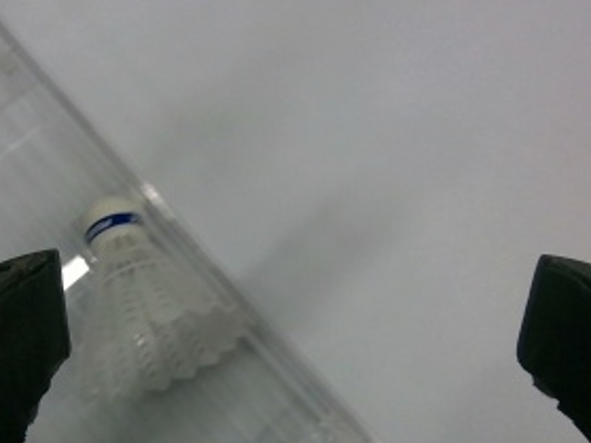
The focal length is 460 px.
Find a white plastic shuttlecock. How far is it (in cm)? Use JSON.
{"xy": [162, 331], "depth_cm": 20.6}
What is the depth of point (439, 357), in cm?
20.8
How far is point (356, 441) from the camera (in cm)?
20.0
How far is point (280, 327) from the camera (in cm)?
20.9
